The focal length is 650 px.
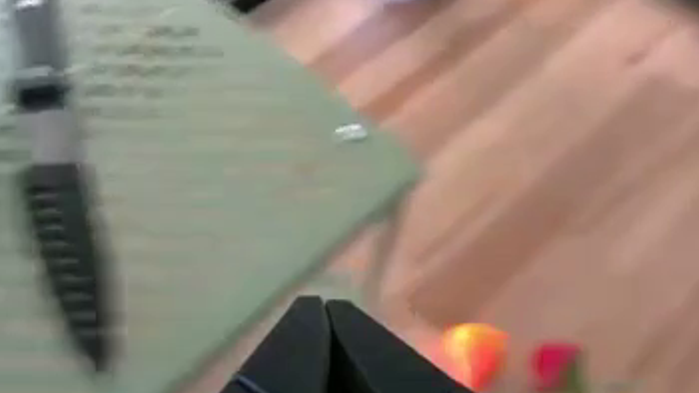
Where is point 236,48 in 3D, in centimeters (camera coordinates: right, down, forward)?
(-4.9, -6.3, 27.3)

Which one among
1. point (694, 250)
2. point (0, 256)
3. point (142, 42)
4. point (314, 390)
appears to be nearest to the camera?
point (314, 390)

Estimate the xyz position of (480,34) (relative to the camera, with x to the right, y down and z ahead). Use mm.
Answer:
(98, -124, 522)

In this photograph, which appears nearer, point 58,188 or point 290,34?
point 58,188

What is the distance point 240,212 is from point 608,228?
0.29 metres

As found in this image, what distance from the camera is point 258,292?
0.704 ft

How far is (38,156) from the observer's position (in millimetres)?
224

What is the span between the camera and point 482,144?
1.515ft

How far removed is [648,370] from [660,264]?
0.07 m

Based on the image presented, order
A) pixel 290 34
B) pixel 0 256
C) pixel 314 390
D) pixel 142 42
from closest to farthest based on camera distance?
pixel 314 390 < pixel 0 256 < pixel 142 42 < pixel 290 34

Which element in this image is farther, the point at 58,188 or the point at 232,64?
the point at 232,64

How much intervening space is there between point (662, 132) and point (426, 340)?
24.5 cm

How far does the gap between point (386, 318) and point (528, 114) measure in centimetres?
19.5

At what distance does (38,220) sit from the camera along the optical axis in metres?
0.21

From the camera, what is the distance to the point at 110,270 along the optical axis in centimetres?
21.0

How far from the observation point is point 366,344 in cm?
8.6

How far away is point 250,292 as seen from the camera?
214 millimetres

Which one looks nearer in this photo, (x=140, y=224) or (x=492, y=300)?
(x=140, y=224)

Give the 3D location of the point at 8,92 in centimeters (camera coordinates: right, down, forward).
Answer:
(-13.3, -4.1, 23.7)

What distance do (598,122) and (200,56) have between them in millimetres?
323

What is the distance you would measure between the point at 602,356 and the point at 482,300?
0.07 meters

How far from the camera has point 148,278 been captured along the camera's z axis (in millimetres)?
210

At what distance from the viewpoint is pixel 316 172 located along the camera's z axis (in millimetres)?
246
